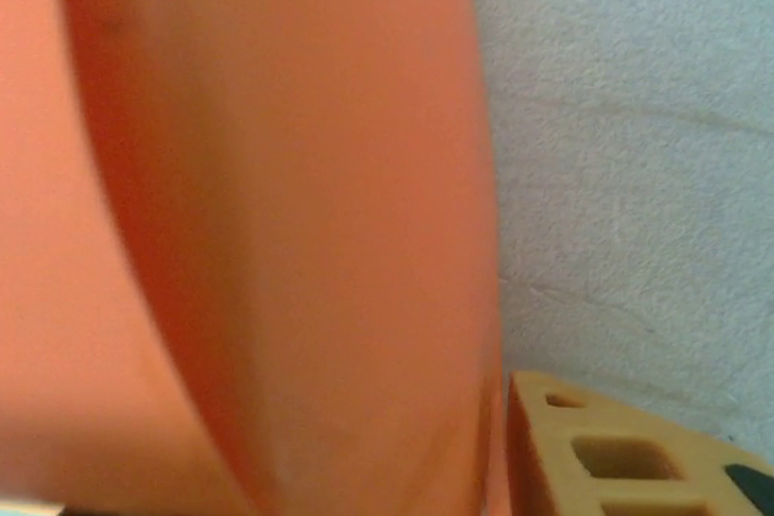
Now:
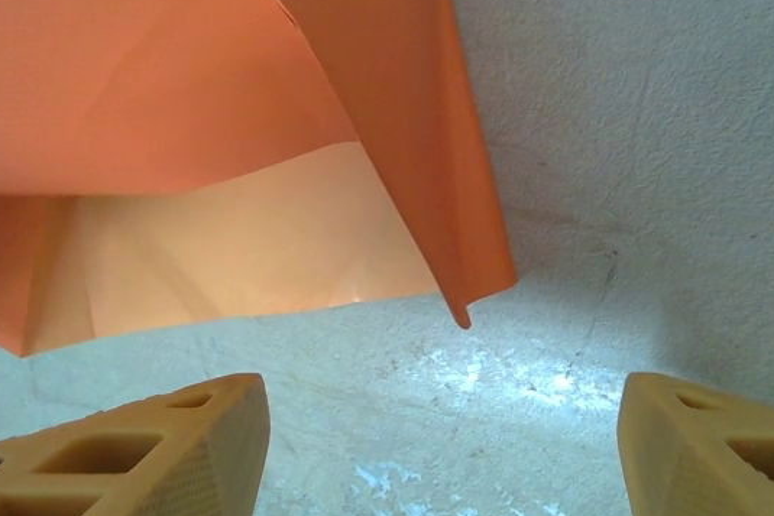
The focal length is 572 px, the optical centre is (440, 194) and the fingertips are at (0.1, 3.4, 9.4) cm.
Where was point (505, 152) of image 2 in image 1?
[603, 311]
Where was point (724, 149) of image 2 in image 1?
out of view
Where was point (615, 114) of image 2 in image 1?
[749, 287]
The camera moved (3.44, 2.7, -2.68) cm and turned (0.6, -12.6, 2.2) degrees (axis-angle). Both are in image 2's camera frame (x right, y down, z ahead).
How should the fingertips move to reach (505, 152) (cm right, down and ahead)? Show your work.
Same point in image 1: (603, 311)
Lens distortion: small
Without the rotation = (603, 311) rotated by (-0.6, 12.6, -2.2) degrees = (756, 319)
Disparity in x = 756 − 505 = 251 px
Pixels from centre = 756 − 440 = 316 px
Depth = (focal length × move right − pixels from centre × move ahead) ÷ disparity = (572 × 3.44 − 316 × (-2.68)) ÷ 251 = (1967.68 − (-846.88)) ÷ 251 = 2814.56 ÷ 251 = 11.2 cm
Right of the camera = (x − centre x) × depth ÷ focal length = (505 − 440) × 11.2 ÷ 572 = 1.3 cm
Down from the camera = (y − centre y) × depth ÷ focal length = (152 − 194) × 11.2 ÷ 572 = -0.8 cm
From the fingertips = (right, down, depth) − fingertips = (1.3, -0.8, 11.2) − (0.1, 3.4, 9.4) = (1.2, -4.2, 1.8) cm
Would closing now pinch that exact spot? no
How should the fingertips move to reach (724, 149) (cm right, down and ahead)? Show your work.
Same point in image 1: out of view, so can't triangulate
Depth by eye ≈ 9.3 cm
Right of the camera = (x − centre x) × depth ÷ focal length = (724 − 440) × 9.3 ÷ 572 = 4.6 cm
Down from the camera = (y − centre y) × depth ÷ focal length = (149 − 194) × 9.3 ÷ 572 = -0.7 cm
From the fingertips = (right, down, depth) − fingertips = (4.6, -0.7, 9.3) − (0.1, 3.4, 9.4) = (4.5, -4.1, -0.1) cm
Would closing now pinch that exact spot? no
